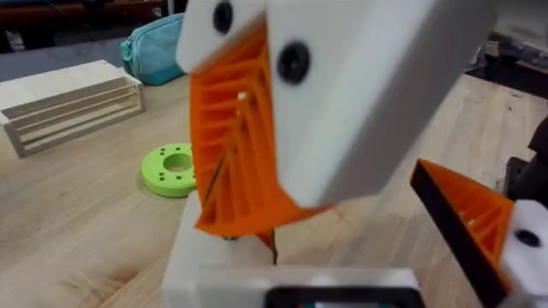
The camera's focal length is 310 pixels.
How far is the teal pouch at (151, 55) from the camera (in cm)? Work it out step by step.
Actual size: about 11.2 cm
Endpoints: (151, 84), (152, 22)
Size in pixels = sqrt((152 - 151)^2 + (84 - 22)^2) = 62 px
Distance from the camera = focal length * actual size / size in pixels = 310 * 11.2 / 62 = 56.0 cm
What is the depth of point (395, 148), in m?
0.082
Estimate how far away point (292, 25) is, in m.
0.082
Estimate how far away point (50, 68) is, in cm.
123.7
